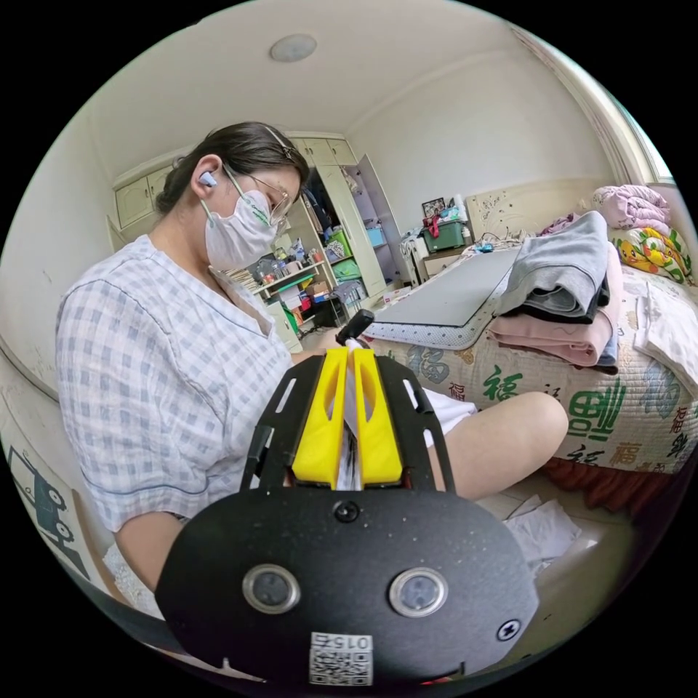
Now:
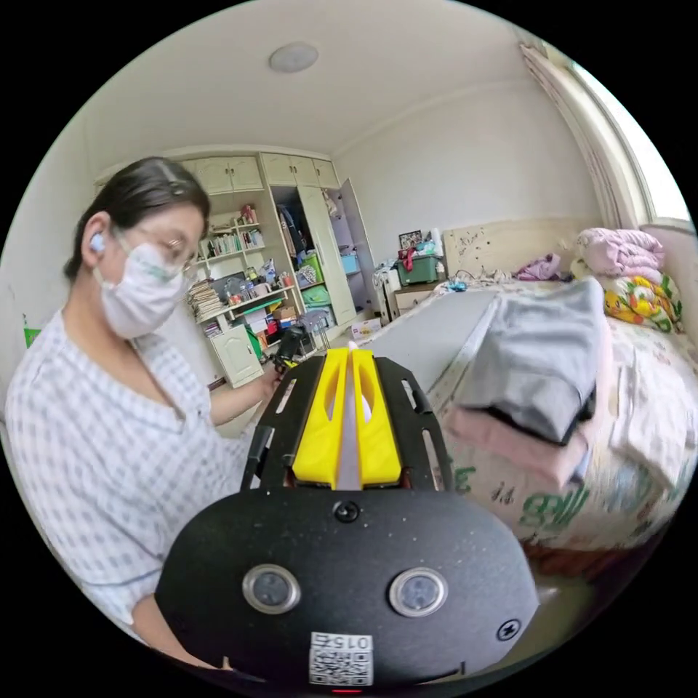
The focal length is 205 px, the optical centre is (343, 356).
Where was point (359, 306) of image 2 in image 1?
[388, 278]
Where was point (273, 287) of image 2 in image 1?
[303, 264]
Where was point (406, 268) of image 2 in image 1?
[432, 235]
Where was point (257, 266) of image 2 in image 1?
[285, 246]
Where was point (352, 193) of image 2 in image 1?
[370, 168]
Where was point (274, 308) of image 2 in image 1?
[306, 285]
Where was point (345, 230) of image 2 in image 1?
[367, 204]
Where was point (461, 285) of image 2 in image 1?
[488, 246]
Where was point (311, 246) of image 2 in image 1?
[336, 222]
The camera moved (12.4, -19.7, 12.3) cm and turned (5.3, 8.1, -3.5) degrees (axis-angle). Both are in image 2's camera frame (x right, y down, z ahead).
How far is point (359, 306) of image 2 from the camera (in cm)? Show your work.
In image 1: (388, 278)
Lens distortion: small
With the camera's turn undone = (388, 278) rotated by (-5.3, -8.1, 3.5) degrees = (361, 302)
Disparity in y = 302 - 306 = -4 px, too small to triangulate
Depth ≈ 498.4 cm
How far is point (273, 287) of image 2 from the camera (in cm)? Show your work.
In image 1: (303, 264)
Lens distortion: small
With the camera's turn undone = (303, 264) rotated by (-5.3, -8.1, 3.5) degrees = (279, 280)
Disparity in y = 280 - 287 = -7 px, too small to triangulate
Depth ≈ 353.0 cm
